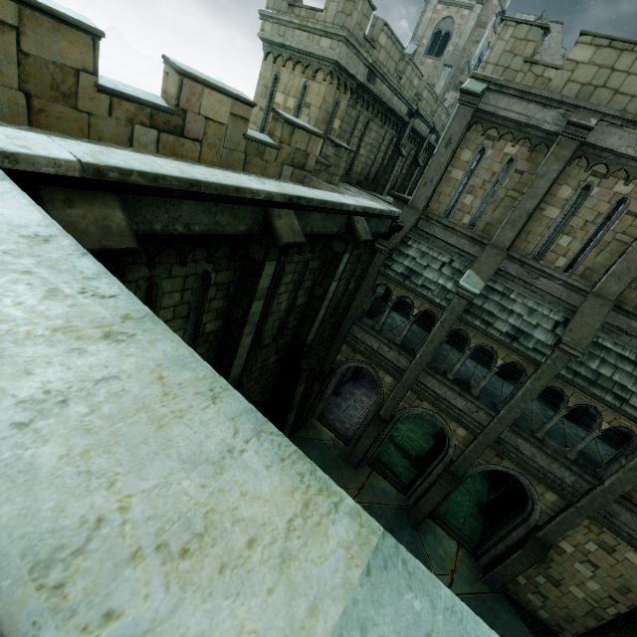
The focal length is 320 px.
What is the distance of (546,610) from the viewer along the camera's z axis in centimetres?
1127

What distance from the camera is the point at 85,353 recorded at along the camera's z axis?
1.24m

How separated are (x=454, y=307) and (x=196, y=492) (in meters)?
10.9

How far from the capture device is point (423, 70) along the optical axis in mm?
29797

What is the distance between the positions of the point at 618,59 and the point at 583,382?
8679 millimetres

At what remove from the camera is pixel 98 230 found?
3.31 metres

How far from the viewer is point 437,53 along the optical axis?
3338 cm

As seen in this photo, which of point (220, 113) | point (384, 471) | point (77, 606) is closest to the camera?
point (77, 606)

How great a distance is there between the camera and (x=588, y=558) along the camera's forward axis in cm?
1019

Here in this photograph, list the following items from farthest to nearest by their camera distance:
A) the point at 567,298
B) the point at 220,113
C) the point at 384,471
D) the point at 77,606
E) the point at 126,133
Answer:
the point at 384,471
the point at 567,298
the point at 220,113
the point at 126,133
the point at 77,606

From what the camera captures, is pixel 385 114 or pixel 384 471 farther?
pixel 385 114

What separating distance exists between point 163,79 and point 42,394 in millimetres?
8693

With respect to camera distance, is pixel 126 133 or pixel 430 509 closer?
pixel 126 133

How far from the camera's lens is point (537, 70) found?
9211 mm

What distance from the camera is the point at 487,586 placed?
468 inches

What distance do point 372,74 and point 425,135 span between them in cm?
856

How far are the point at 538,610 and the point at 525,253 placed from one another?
12708 mm

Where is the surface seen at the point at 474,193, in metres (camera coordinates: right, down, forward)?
(5.34, -4.28, 10.92)

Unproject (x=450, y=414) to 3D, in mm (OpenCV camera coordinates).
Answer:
(4797, 3494, 11586)

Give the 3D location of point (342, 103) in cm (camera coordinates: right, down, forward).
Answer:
(100, -886, 1310)

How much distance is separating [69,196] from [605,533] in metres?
15.3

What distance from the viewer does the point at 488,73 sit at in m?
9.84

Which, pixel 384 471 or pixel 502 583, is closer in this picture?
pixel 502 583
